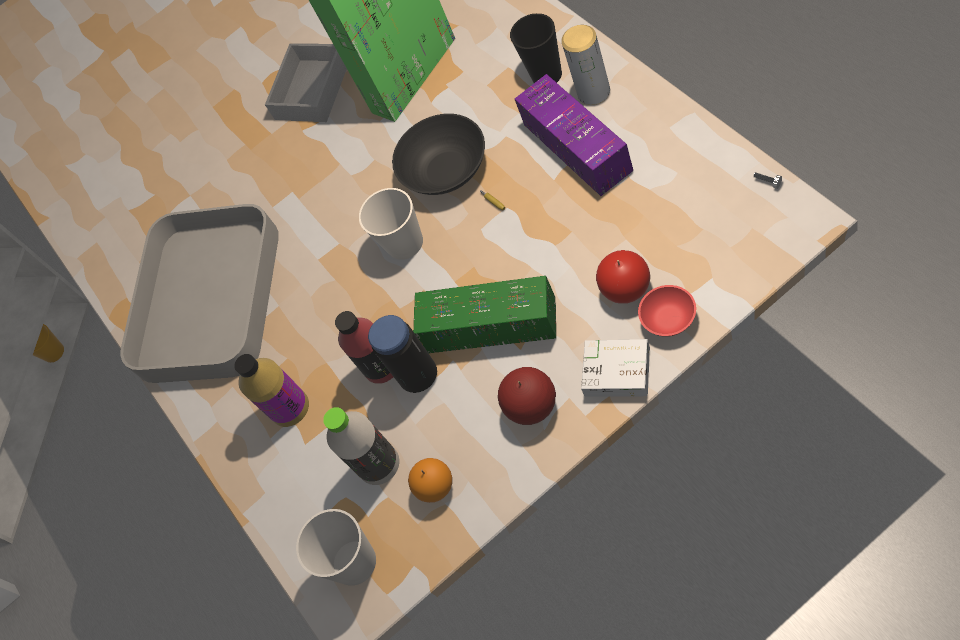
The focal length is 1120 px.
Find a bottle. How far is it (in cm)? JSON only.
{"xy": [361, 446], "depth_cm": 146.3}
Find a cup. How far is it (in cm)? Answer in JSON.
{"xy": [335, 548], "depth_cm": 152.1}
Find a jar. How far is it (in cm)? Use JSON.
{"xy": [402, 353], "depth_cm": 151.2}
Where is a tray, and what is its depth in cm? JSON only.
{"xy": [306, 83], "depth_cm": 196.5}
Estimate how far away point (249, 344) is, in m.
1.693
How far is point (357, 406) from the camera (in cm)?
163.1
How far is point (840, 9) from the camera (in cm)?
259.0
